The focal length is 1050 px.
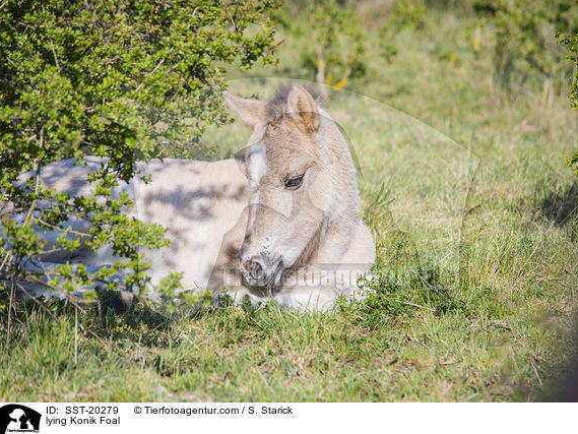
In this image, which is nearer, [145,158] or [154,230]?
[154,230]

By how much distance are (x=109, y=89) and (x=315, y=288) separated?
2.63 meters

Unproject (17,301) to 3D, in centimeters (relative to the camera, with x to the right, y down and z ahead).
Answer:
(-211, 66, 817)

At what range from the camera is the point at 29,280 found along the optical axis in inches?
262

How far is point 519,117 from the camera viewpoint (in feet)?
54.7

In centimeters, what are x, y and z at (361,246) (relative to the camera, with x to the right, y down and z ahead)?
(63, 26, 914)

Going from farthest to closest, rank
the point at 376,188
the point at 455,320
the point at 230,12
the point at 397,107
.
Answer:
the point at 397,107 > the point at 376,188 > the point at 230,12 > the point at 455,320

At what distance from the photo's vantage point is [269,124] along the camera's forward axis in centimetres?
798

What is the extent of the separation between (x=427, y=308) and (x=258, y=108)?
6.95 feet

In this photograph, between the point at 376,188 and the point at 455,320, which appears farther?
the point at 376,188

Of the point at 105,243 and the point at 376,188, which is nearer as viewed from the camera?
the point at 105,243

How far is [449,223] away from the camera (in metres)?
10.4

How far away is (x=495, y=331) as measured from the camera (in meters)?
7.50

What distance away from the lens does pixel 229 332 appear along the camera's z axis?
7717mm

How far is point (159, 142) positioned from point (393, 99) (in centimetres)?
1080

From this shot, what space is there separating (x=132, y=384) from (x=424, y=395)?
5.92 ft

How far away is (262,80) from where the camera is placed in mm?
10174

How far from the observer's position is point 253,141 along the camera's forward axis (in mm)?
8142

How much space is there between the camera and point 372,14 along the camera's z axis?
88.0 feet

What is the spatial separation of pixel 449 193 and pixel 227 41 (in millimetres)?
4305

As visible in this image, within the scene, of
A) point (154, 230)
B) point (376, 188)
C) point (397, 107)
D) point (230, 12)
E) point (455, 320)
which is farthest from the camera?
point (397, 107)

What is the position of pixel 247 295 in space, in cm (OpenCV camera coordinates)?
(-31, 59, 790)

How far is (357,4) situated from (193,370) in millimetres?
20883
